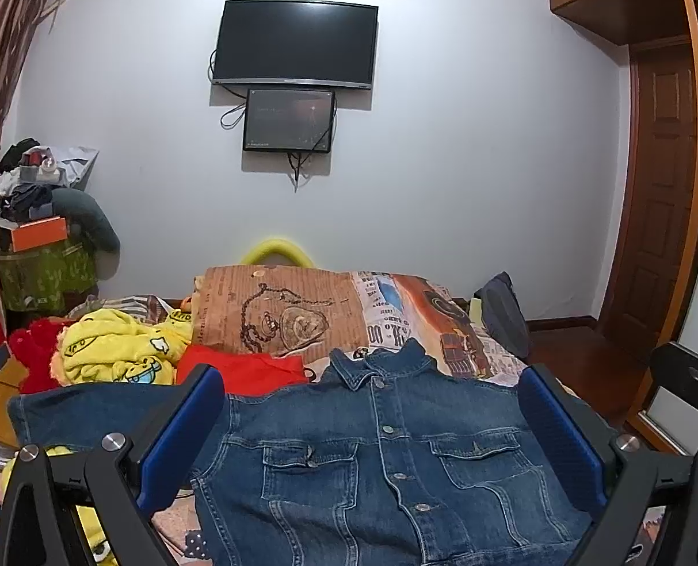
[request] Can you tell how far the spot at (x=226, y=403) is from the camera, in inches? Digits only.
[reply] 21.3
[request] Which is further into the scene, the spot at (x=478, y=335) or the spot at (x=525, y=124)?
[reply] spot at (x=525, y=124)
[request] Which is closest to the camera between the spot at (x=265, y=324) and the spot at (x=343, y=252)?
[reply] spot at (x=265, y=324)
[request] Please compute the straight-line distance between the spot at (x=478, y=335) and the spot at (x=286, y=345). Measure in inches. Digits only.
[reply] 19.4
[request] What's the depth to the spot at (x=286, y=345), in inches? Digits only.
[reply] 31.5
